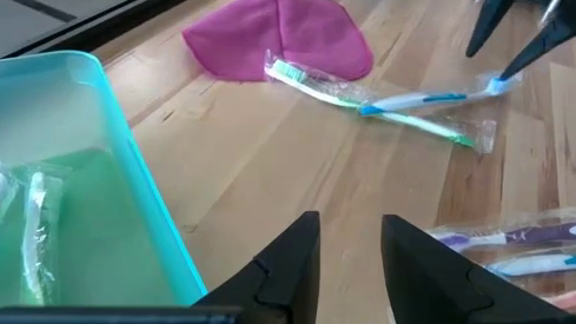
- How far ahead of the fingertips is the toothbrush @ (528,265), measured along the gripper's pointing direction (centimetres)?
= 10.8
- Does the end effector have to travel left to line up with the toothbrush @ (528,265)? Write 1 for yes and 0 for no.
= 0
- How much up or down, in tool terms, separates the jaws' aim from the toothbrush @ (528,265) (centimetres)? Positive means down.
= +8.3
